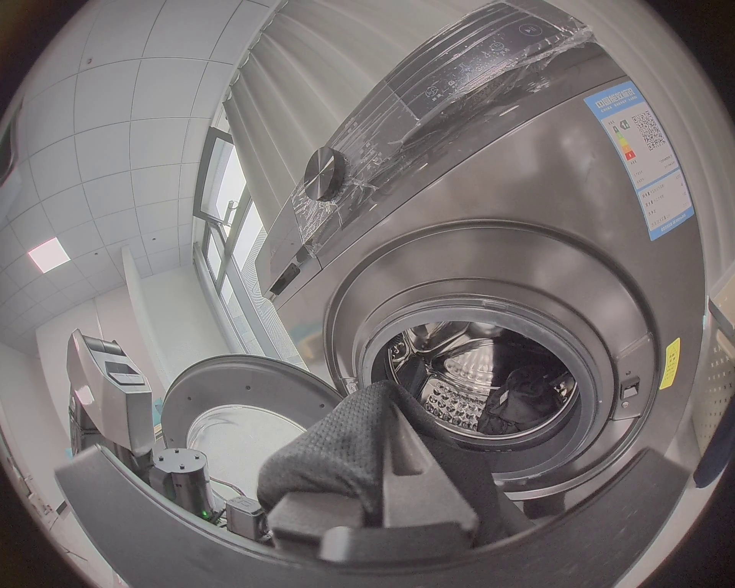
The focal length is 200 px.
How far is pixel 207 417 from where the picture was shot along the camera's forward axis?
0.26 meters

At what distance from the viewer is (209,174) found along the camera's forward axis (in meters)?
1.85

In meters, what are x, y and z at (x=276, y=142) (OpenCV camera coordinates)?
(-0.521, -0.859, 0.909)

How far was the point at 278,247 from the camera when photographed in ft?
0.98

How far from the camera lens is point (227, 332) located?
2.87 m

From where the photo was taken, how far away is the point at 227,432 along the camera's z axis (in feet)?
0.86

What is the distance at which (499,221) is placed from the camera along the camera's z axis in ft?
0.42

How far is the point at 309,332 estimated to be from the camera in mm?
330

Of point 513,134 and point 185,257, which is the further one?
point 185,257

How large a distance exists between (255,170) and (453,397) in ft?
5.27

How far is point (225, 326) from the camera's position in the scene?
2.87 meters

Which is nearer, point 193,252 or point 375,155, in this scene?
point 375,155

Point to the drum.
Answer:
(452, 406)

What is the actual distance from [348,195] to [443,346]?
48.3 cm

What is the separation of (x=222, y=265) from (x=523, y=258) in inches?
130.63

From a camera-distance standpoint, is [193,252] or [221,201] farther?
[193,252]

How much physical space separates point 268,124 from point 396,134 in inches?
53.30

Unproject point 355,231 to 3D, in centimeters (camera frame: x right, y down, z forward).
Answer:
(-1.3, -6.4, 20.2)
